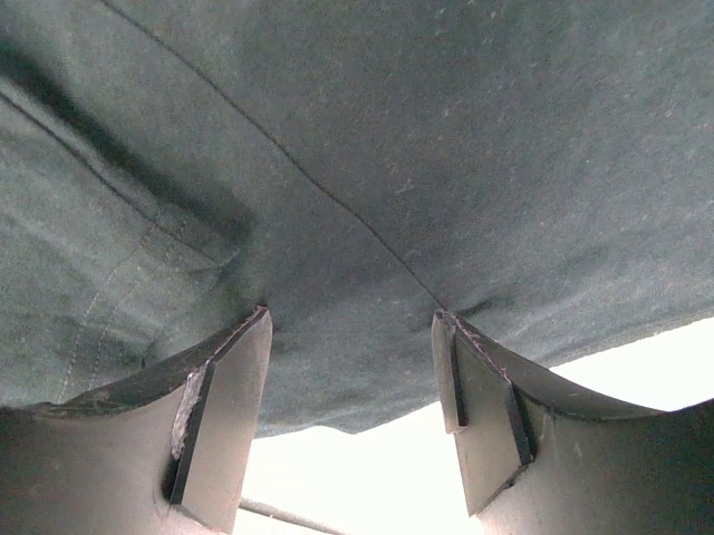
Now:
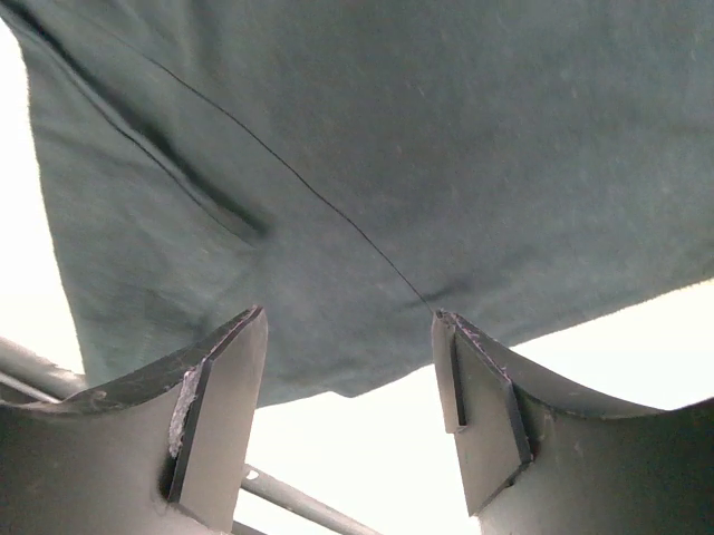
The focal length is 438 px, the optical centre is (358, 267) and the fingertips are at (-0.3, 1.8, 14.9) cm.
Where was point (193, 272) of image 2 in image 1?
[128, 292]
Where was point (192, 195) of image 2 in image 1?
[113, 186]
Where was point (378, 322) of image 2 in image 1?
[390, 346]
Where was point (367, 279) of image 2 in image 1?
[378, 293]
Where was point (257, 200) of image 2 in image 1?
[220, 189]
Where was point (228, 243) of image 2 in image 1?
[177, 258]
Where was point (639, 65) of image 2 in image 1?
out of view
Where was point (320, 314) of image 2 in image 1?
[313, 339]
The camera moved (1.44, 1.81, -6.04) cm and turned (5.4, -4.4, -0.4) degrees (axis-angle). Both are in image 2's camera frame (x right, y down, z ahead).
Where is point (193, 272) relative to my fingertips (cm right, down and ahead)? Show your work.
In image 1: (128, 292)
Lens distortion: small
Corrected for the turn = (128, 292) rotated by (-5.4, 4.4, 0.4) degrees = (167, 331)
Disparity in y = 331 − 272 = 59 px
Pixels from centre = 331 − 267 = 64 px
Depth = (focal length × move down − pixels from centre × move ahead) / disparity = (438 × 1.81 − 64 × (-6.04)) / 59 = (792.78 − (-386.56)) / 59 = 1179.34 / 59 = 20.0 cm
Right of the camera = (x − centre x) × depth / focal length = (193 − 358) × 20.0 / 438 = -7.5 cm
Down from the camera = (y − centre y) × depth / focal length = (272 − 267) × 20.0 / 438 = 0.2 cm
From the fingertips = (right, down, depth) − fingertips = (-7.5, 0.2, 20.0) − (-0.3, 1.8, 14.9) = (-7.2, -1.6, 5.1) cm
Would the fingertips close on that exact spot? no
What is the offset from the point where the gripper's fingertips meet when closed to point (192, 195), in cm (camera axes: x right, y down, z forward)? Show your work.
In image 1: (113, 186)
Lens distortion: small
Corrected for the turn = (113, 186) rotated by (-5.4, 4.4, 0.4) degrees = (159, 229)
Disparity in y = 229 − 195 = 34 px
Pixels from centre = 229 − 267 = -38 px
Depth = (focal length × move down − pixels from centre × move ahead) / disparity = (438 × 1.81 − (-38) × (-6.04)) / 34 = (792.78 − 229.52) / 34 = 563.26 / 34 = 16.6 cm
Right of the camera = (x − centre x) × depth / focal length = (192 − 358) × 16.6 / 438 = -6.3 cm
Down from the camera = (y − centre y) × depth / focal length = (195 − 267) × 16.6 / 438 = -2.7 cm
From the fingertips = (right, down, depth) − fingertips = (-6.3, -2.7, 16.6) − (-0.3, 1.8, 14.9) = (-6.0, -4.5, 1.7) cm
Would the fingertips close on that exact spot? no
